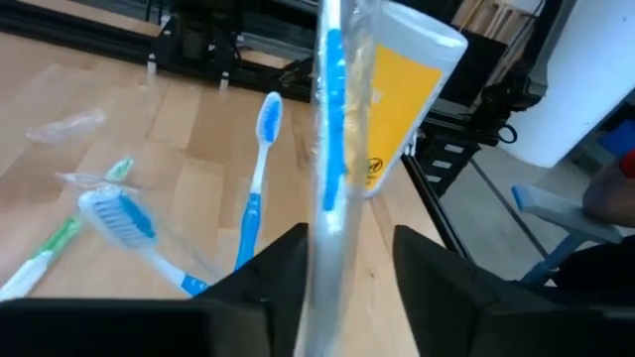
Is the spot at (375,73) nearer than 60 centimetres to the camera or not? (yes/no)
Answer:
Yes.
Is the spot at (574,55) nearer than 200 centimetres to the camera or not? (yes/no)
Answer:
No.
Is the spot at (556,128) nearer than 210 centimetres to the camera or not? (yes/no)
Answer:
No.
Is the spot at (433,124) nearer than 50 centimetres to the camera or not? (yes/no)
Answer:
No.
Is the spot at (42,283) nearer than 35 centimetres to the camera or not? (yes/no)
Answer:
Yes.
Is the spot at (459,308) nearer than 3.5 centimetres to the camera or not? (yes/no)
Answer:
No.
